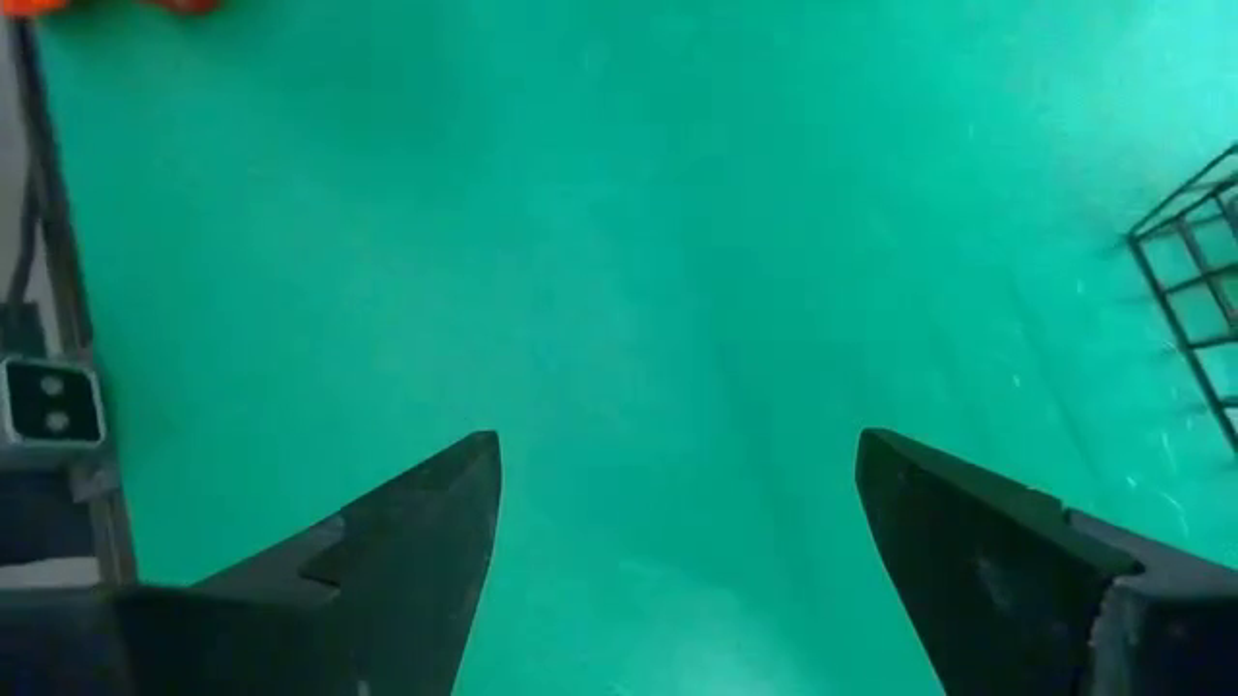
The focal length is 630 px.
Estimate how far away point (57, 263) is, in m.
0.360
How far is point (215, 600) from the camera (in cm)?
4.3
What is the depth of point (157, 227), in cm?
36.0
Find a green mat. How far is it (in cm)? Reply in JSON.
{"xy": [676, 445], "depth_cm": 31.4}
